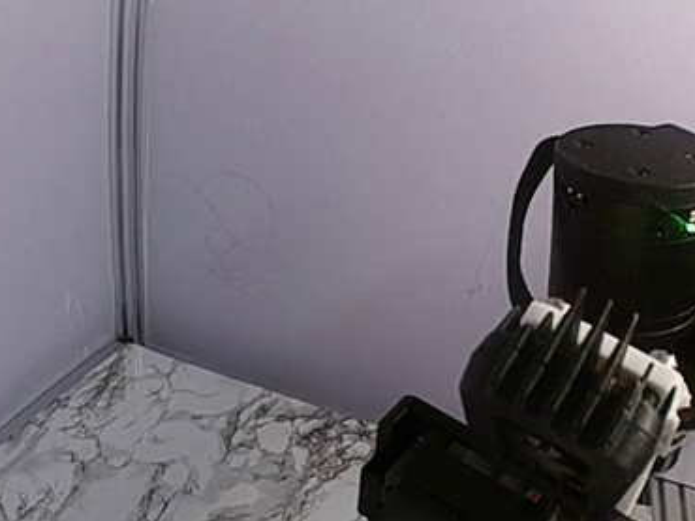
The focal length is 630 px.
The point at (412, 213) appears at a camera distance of 27 inches.
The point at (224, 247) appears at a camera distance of 31 inches.
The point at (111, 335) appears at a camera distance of 33 inches.
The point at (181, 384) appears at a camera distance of 30 inches.
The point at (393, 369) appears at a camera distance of 30 inches.
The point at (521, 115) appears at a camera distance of 24 inches.
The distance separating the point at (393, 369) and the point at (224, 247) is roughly 10 inches.
